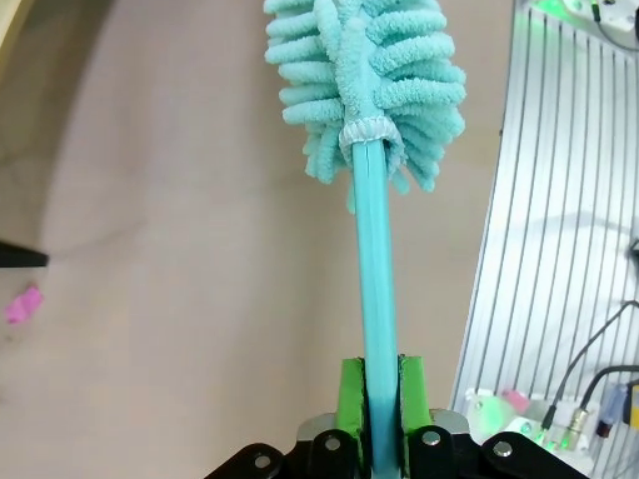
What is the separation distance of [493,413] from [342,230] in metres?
0.351

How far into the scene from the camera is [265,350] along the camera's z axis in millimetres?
388

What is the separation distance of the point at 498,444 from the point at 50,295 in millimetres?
395

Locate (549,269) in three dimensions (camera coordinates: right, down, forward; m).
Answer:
(0.323, 0.041, 0.584)

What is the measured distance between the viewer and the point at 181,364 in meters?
0.377

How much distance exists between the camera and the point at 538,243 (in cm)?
58.4

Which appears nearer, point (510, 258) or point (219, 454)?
point (219, 454)

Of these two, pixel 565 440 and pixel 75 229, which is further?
pixel 565 440

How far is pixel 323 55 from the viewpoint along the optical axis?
0.442 ft

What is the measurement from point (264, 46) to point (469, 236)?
26.4cm

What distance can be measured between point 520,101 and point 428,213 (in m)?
0.314

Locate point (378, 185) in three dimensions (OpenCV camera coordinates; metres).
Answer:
(0.016, -0.015, 0.124)

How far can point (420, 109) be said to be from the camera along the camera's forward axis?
129 mm

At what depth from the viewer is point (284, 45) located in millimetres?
138

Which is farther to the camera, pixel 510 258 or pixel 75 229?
pixel 510 258

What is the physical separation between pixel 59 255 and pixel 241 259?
0.171 metres

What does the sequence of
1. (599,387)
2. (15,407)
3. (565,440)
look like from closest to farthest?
(15,407)
(565,440)
(599,387)

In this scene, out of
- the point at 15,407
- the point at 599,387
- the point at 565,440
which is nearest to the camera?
the point at 15,407

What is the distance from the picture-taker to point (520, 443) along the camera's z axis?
0.301 ft

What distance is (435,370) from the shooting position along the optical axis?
0.405 m

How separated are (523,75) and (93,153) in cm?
57.4

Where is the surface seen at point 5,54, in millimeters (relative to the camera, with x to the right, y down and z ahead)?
(-202, -118, 223)

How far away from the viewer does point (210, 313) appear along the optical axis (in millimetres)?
383
